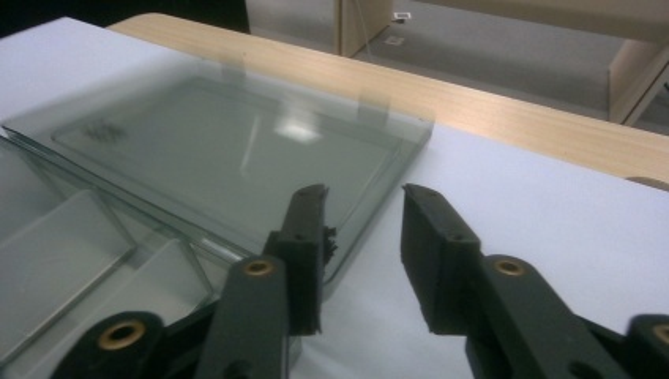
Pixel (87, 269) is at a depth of 144 mm.
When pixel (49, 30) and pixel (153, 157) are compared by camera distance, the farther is pixel (49, 30).
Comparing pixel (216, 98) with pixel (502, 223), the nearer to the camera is pixel (502, 223).
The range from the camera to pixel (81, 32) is 339 mm.
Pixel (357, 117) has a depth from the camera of 228 mm.
